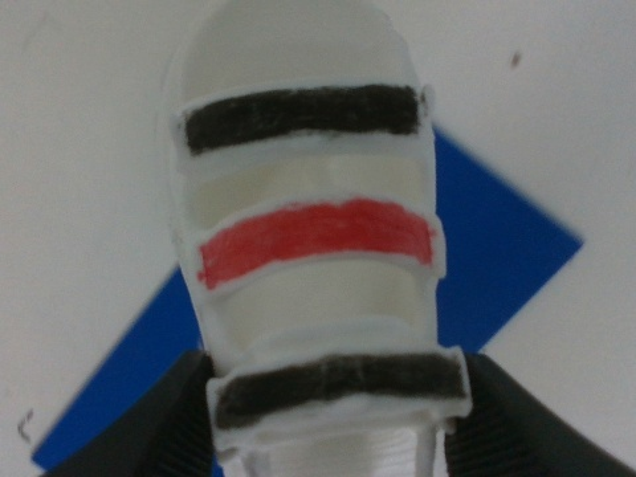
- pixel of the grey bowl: No grey bowl in view.
- real distance the spot at x=473, y=168 to the spot at x=190, y=326: 106 millimetres.
- depth reading for the spot at x=525, y=113: 179 millimetres.
